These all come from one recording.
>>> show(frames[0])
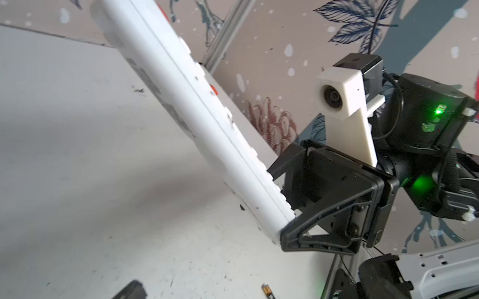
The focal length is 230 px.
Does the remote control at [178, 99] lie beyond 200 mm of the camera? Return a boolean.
false

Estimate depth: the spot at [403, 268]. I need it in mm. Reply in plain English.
The spot at [403, 268] has a depth from the camera of 368 mm.

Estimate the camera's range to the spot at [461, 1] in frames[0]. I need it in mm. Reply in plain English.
Relative to the camera, the spot at [461, 1] in frames[0] sits at a depth of 487 mm.

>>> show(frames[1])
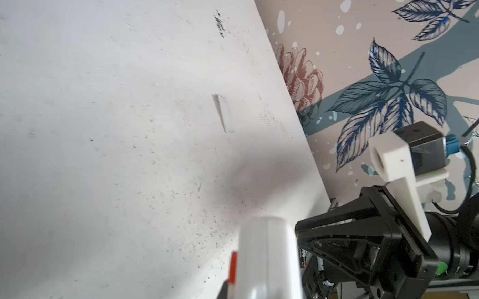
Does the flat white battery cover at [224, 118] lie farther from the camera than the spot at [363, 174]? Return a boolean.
false

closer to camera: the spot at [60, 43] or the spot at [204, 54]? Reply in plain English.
In the depth comparison of the spot at [60, 43] and the spot at [204, 54], the closer one is the spot at [60, 43].

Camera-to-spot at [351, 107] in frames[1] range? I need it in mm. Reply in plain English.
The distance from the camera to the spot at [351, 107] in frames[1] comes out to 688 mm.

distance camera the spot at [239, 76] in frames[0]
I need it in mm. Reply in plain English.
The camera sees the spot at [239, 76] in frames[0] at a depth of 851 mm.

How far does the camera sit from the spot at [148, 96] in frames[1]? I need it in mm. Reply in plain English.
The spot at [148, 96] in frames[1] is at a depth of 291 mm.

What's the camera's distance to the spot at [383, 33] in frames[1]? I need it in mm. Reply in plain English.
The spot at [383, 33] in frames[1] lies at roughly 615 mm from the camera.

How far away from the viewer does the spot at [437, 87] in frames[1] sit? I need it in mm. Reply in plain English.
The spot at [437, 87] in frames[1] appears at a camera distance of 564 mm.

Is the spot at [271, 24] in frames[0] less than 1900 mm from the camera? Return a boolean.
true

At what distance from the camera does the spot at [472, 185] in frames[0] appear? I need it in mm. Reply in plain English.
From where the picture was taken, the spot at [472, 185] in frames[0] is about 234 mm away.

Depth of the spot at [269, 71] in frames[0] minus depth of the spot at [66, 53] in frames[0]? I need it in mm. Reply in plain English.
The spot at [269, 71] in frames[0] is farther from the camera than the spot at [66, 53] in frames[0] by 292 mm.

